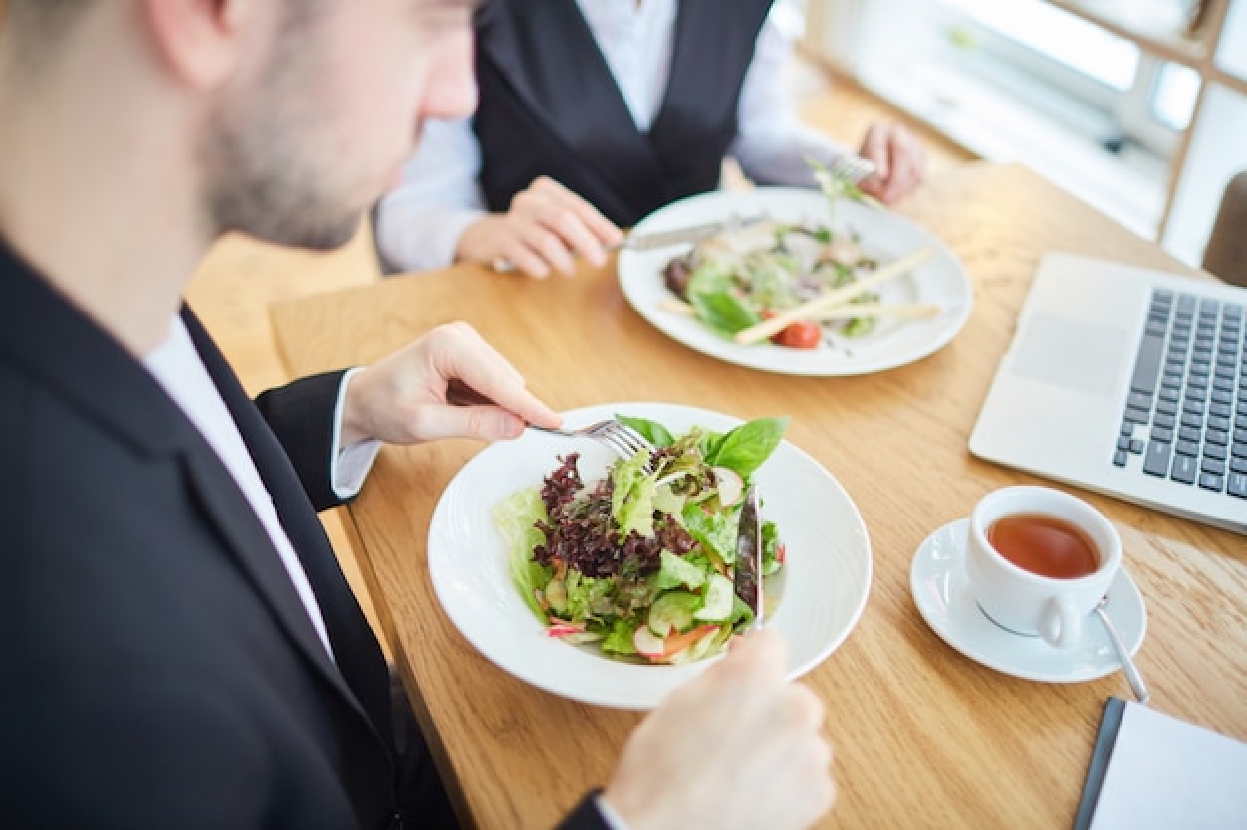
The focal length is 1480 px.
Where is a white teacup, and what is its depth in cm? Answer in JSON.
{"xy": [1040, 560], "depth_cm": 88.8}
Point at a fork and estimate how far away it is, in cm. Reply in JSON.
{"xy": [596, 430], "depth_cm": 97.5}
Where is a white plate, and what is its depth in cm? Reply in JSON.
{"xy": [584, 669], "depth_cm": 83.6}
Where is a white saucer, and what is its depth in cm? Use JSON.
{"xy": [1006, 645], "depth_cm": 87.6}
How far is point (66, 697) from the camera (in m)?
0.688
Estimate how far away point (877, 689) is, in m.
0.861
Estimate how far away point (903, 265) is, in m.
1.213
